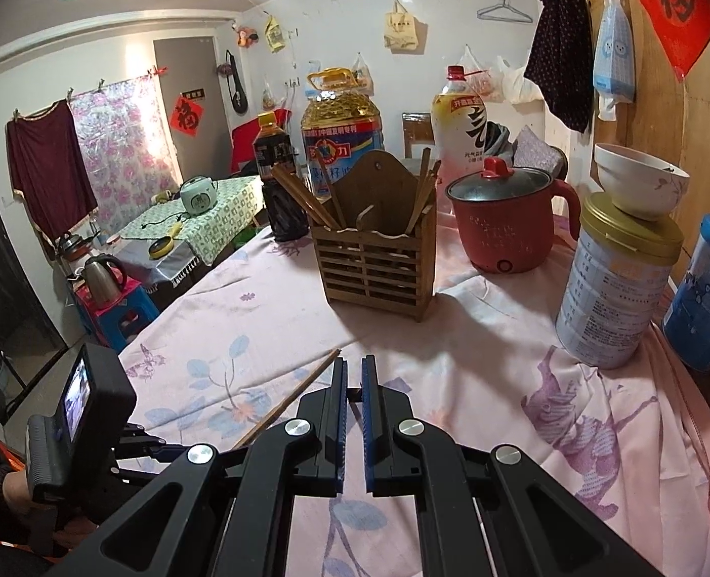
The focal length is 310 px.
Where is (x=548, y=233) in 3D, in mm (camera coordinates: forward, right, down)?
(387, 283, -81)

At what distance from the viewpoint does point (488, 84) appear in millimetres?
1813

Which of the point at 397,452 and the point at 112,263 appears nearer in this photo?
the point at 397,452

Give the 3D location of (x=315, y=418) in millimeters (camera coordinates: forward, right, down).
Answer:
(89, -12, 40)

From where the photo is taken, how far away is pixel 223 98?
8.666 feet

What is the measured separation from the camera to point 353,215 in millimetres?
407

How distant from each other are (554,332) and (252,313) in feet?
1.391

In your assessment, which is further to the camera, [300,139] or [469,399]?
[300,139]

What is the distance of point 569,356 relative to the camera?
299mm

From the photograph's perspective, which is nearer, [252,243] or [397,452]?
[397,452]

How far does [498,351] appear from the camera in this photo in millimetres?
332

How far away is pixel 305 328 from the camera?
410mm

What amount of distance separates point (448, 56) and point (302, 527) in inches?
105.94

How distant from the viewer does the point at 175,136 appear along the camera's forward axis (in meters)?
2.265

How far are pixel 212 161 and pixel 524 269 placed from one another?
10.304ft

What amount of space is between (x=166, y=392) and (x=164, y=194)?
7.768 feet

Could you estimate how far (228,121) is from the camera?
279.4cm

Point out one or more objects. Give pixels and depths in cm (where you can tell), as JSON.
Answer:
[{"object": "red electric pot", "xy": [504, 222], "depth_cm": 37.5}, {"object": "dark sauce bottle", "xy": [277, 187]}, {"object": "bowl", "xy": [641, 179]}, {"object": "large oil jug", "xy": [342, 131], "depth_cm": 54.3}, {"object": "tin can", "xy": [613, 288], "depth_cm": 23.3}, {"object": "holder", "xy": [375, 268], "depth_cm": 37.5}]
